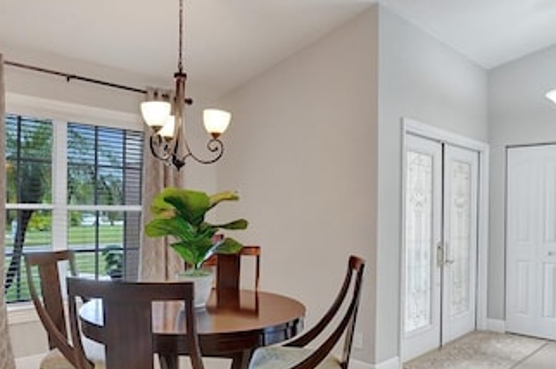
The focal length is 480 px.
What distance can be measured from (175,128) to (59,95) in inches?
68.3

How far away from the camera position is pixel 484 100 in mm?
5464

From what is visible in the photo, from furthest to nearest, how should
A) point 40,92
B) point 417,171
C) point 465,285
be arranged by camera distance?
point 465,285 → point 417,171 → point 40,92

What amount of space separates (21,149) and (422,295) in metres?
3.65

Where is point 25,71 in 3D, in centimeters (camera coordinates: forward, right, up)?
(356, -192, 85)

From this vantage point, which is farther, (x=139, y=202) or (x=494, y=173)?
(x=494, y=173)

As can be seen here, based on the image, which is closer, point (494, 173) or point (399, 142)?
point (399, 142)

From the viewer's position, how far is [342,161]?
12.7 ft

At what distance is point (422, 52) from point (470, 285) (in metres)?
2.56

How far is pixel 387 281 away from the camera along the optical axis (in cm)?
371

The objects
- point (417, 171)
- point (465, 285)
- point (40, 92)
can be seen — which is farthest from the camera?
point (465, 285)

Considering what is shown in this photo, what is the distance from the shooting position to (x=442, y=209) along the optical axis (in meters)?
4.66

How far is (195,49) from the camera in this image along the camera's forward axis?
3.96 m

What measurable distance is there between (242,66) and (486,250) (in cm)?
330

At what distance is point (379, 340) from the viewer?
361 cm

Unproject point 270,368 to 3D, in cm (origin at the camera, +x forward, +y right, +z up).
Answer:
(239, -4, -95)

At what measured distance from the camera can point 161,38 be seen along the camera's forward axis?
147 inches

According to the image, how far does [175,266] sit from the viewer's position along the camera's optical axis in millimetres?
4252

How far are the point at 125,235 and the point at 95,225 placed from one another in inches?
11.8

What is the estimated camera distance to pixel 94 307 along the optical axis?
2.26 metres

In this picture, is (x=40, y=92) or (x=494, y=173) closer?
(x=40, y=92)

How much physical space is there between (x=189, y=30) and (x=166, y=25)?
18 cm

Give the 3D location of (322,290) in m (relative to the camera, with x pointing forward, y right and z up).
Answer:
(3.91, 0.35, -0.88)
